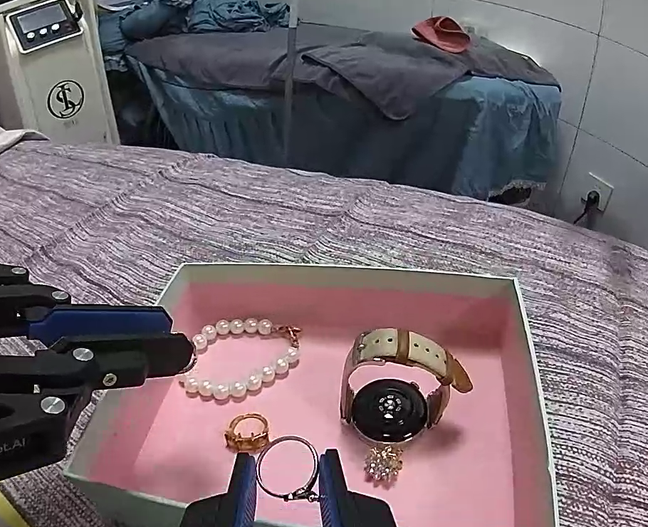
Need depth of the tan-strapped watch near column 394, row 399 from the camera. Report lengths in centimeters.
around 21.6 centimeters
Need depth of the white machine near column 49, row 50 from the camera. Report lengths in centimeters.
around 109.5 centimeters
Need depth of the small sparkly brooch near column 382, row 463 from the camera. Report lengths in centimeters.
around 18.8 centimeters
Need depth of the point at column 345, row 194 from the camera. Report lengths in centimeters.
around 42.1 centimeters
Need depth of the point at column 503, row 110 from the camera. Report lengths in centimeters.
around 79.5 centimeters
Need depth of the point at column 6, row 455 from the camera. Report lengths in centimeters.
around 7.9 centimeters
